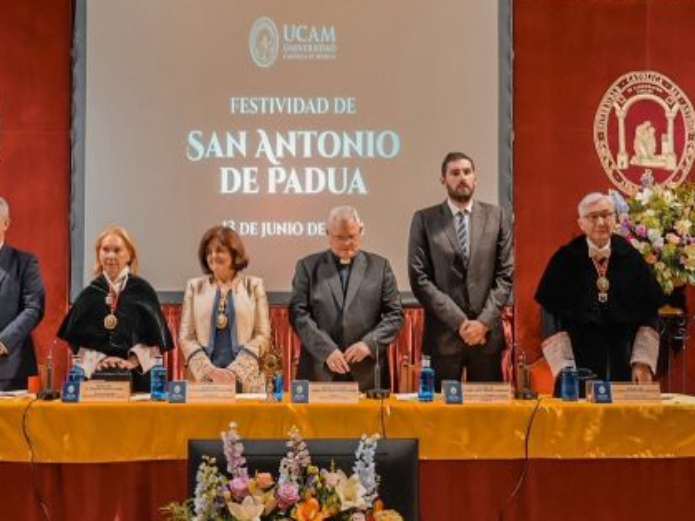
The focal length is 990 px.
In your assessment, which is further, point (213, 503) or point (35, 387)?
point (35, 387)

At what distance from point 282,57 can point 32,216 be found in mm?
2030

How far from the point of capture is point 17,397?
4.05 meters

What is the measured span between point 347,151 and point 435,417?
3.20 meters

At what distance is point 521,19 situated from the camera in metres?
7.00

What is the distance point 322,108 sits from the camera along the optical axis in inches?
266

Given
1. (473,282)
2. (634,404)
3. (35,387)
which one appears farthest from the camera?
(35,387)

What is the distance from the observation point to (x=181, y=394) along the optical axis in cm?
387

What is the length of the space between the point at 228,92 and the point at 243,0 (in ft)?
2.06

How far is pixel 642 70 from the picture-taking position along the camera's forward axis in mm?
7046

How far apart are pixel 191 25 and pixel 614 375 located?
12.4 feet

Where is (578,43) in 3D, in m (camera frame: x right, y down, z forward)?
(1.60, -1.51, 7.01)

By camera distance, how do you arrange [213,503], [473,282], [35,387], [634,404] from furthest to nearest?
[35,387]
[473,282]
[634,404]
[213,503]

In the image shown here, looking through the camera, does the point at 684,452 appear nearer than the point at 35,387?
Yes

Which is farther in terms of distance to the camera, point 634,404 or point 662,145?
point 662,145

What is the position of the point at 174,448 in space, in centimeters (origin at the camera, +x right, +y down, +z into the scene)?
(-67, 73, 380)

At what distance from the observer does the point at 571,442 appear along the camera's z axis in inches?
154

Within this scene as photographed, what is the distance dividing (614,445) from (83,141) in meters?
4.22

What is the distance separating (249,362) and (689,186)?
12.5ft

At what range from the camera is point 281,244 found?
664 centimetres

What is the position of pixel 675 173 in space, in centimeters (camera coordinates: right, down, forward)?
(230, -61, 705)

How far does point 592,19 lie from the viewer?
23.0ft

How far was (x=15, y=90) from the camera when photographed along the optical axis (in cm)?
671
